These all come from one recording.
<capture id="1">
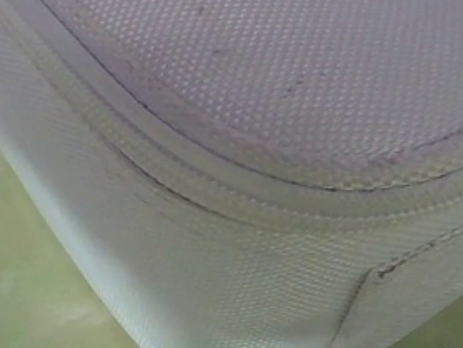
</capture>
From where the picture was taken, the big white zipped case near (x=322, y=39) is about 0.114 m away.
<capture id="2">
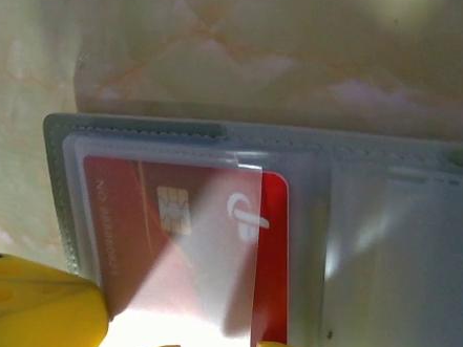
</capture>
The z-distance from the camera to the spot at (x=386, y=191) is 0.071 m.
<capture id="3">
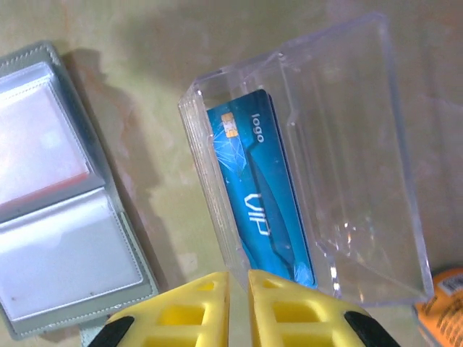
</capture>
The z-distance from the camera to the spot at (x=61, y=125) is 0.150 m.
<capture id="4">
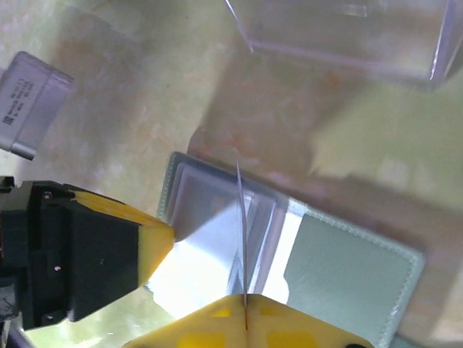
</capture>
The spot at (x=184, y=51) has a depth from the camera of 0.226 m.
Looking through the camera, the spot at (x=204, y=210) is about 0.199 m away.
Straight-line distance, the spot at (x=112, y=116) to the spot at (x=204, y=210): 0.129 m.
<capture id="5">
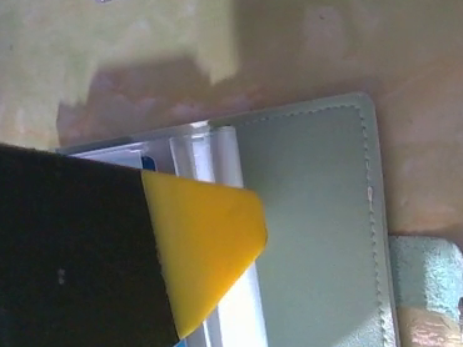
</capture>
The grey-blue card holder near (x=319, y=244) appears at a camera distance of 0.154 m.
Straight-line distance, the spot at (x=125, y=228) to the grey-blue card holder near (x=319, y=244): 0.076 m.
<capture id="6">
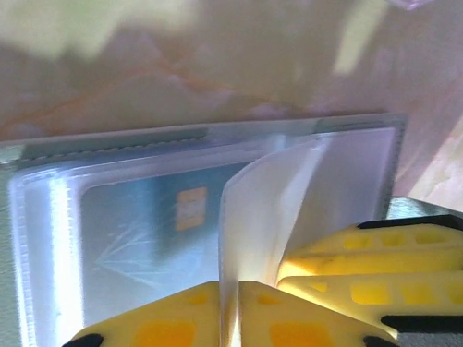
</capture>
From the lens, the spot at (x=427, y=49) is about 0.156 m away.
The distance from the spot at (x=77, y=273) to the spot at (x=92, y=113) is 0.039 m.
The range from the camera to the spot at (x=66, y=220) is 0.082 m.
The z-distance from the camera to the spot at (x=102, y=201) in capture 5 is 0.095 m.
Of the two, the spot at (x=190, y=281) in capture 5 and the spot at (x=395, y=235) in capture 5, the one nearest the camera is the spot at (x=190, y=281) in capture 5.
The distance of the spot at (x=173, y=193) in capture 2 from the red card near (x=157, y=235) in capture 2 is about 0.013 m.
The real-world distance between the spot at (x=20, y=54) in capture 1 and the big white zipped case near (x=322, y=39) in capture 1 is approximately 0.064 m.
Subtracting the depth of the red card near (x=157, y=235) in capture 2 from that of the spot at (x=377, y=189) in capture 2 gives -0.024 m.
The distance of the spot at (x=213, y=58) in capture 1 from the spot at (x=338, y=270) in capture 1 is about 0.042 m.
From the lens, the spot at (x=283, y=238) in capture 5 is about 0.161 m away.
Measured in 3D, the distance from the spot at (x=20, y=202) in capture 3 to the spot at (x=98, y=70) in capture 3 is 0.088 m.
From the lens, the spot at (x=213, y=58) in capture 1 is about 0.110 m away.
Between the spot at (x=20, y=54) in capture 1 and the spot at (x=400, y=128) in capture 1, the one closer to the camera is the spot at (x=400, y=128) in capture 1.
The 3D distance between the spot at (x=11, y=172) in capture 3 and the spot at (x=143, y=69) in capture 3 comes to 0.094 m.
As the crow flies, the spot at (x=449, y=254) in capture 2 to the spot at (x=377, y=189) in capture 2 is 0.016 m.
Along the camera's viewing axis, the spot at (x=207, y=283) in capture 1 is 0.122 m out.
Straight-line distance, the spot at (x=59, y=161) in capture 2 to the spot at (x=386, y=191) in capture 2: 0.085 m.
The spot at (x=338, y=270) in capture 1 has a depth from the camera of 0.114 m.
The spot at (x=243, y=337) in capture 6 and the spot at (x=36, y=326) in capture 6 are 0.054 m apart.
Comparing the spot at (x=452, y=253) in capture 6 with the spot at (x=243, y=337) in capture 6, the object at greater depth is the spot at (x=452, y=253) in capture 6.
